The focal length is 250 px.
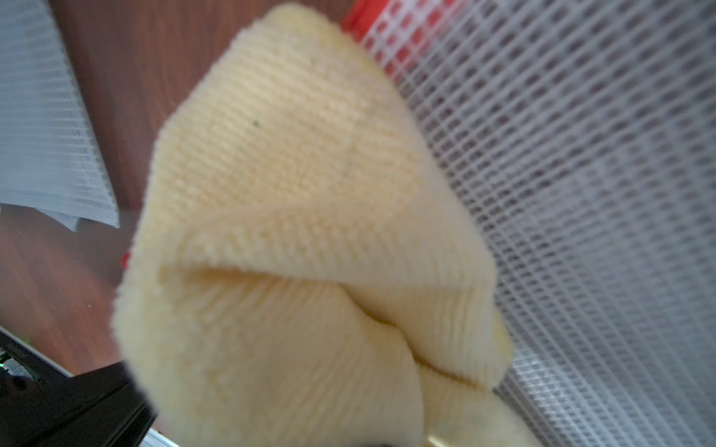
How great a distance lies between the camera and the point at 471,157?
6.2 cm

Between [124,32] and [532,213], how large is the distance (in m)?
0.131

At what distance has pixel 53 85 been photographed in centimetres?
9.9

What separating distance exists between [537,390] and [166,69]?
0.154 m

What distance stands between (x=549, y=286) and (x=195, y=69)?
11.8 cm

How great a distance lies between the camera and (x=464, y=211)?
66 millimetres

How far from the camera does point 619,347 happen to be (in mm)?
67

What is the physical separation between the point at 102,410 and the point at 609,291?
0.653 feet

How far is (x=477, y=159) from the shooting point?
0.202ft

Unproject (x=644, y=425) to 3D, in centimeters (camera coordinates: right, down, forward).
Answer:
(8.7, 5.6, 7.4)

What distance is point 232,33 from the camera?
6.9 centimetres

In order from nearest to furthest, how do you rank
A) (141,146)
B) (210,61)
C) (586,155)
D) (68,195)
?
(586,155) → (210,61) → (141,146) → (68,195)

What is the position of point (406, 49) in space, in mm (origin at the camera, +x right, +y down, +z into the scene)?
(13, -37, 57)

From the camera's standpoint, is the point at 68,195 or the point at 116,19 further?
the point at 68,195

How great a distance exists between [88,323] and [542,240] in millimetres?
280

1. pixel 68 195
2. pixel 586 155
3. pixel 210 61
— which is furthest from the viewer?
pixel 68 195

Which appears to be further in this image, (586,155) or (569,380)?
(569,380)

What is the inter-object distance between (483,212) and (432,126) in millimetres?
25

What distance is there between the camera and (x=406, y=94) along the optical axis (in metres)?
0.061

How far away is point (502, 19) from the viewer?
0.050 meters

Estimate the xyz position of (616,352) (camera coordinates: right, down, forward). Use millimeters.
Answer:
(73, 34, 68)

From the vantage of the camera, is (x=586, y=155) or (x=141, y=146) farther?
(x=141, y=146)

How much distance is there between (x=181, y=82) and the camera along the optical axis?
0.081 m
